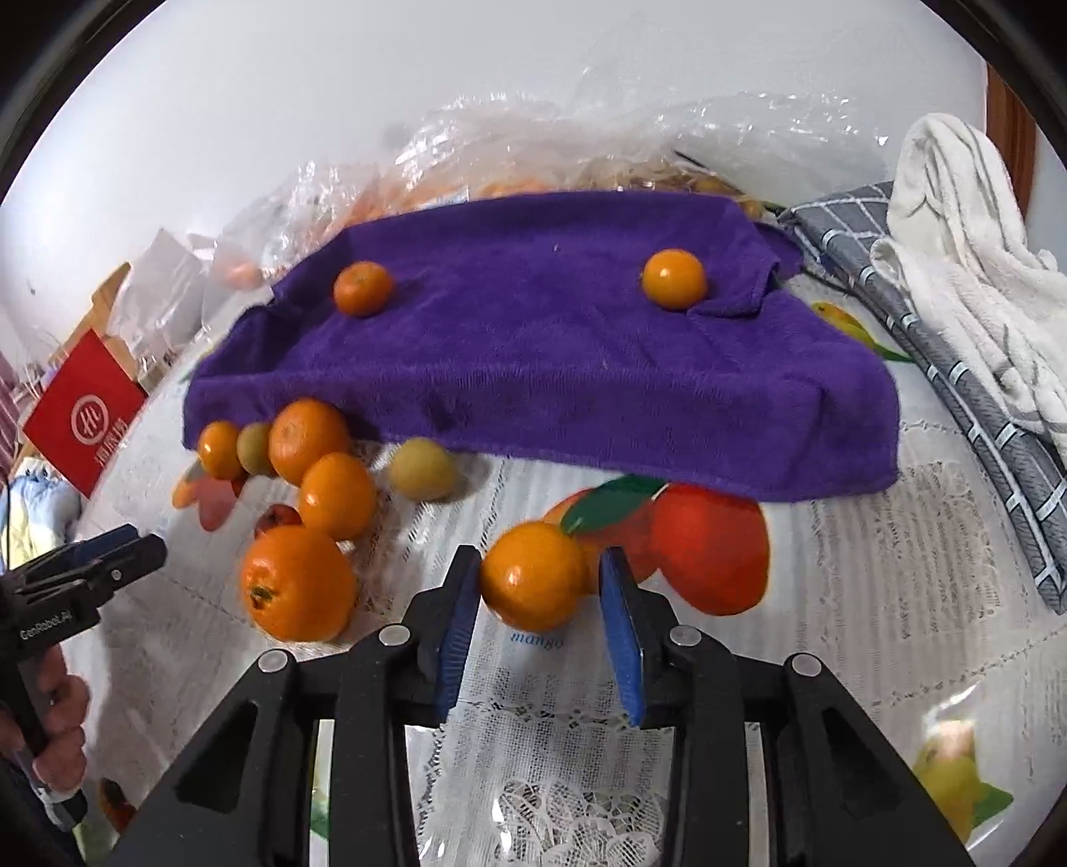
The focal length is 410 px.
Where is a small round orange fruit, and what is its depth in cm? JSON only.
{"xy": [533, 584], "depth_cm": 9.9}
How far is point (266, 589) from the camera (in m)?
0.102
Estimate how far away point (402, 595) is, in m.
0.135
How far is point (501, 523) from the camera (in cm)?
14.7
